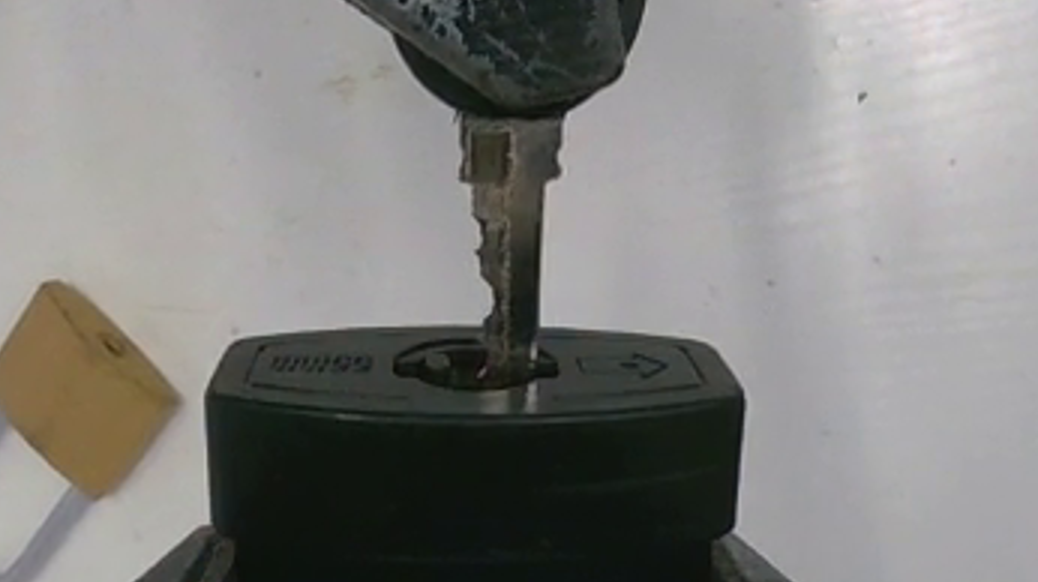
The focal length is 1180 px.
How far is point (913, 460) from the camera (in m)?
0.305
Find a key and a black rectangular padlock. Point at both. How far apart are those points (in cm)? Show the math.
Key: pixel (511, 157), depth ≈ 12.1 cm
Black rectangular padlock: pixel (469, 565), depth ≈ 12.3 cm
Gap across the image ≈ 4.2 cm
Depth gap = 12.3 - 12.1 = 0.2 cm
Total distance = sqrt(gap across the image^2 + depth gap^2) = sqrt(4.2^2 + 0.2^2) = 4.2 cm
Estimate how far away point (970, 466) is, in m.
0.300
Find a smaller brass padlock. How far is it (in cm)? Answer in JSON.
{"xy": [70, 382], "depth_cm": 37.0}
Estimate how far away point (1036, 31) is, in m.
0.277
